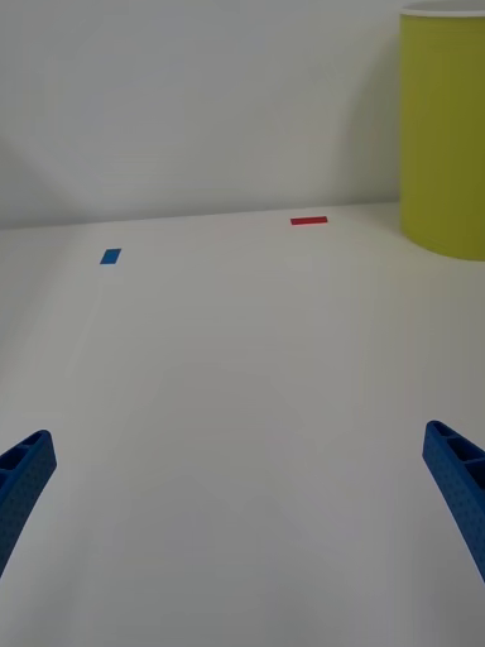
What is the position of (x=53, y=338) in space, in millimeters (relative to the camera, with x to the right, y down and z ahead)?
(-174, 13, 458)

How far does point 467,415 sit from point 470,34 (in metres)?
0.30

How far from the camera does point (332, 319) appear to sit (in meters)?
0.45

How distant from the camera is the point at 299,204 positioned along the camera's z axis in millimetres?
664

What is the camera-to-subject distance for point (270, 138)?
0.61 m

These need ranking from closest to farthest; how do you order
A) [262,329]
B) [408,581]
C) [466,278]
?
[408,581], [262,329], [466,278]

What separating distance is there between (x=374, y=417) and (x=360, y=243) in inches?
10.69

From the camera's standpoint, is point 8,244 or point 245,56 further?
point 8,244

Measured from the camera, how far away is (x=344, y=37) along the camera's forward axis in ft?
1.77

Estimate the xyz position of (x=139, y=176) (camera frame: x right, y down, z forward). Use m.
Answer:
(-0.135, -0.194, 0.643)

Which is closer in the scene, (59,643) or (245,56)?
(59,643)

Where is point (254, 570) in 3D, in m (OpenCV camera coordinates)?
(0.006, 0.133, 0.273)

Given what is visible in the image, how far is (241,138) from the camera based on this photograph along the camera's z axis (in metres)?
0.61

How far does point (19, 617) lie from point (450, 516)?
0.24 metres

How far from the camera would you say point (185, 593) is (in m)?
0.26

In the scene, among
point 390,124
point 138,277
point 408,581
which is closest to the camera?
point 408,581

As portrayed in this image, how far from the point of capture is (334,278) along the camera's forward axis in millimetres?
513

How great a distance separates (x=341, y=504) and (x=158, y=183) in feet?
1.59

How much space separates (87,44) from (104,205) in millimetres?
198

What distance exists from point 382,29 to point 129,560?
0.57 metres

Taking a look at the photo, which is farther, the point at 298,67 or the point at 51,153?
the point at 51,153

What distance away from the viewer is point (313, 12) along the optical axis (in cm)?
52.7

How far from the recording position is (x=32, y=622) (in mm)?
256
